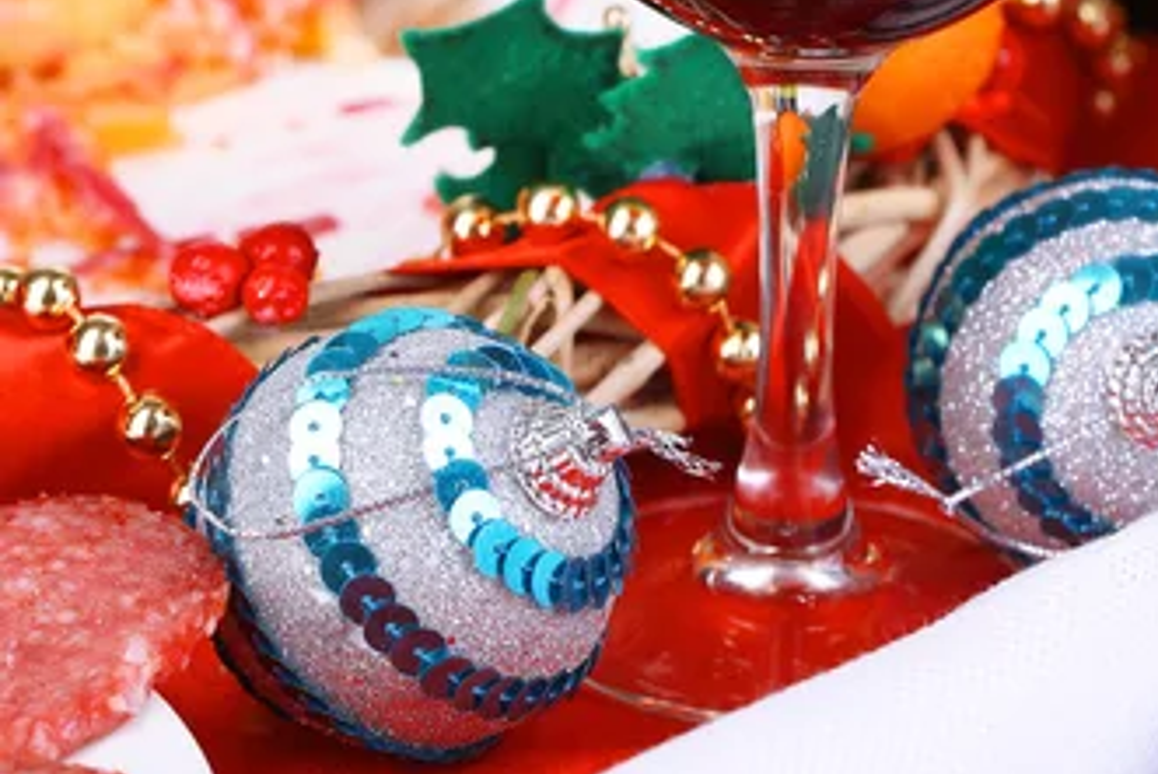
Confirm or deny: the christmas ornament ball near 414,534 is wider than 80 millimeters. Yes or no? No
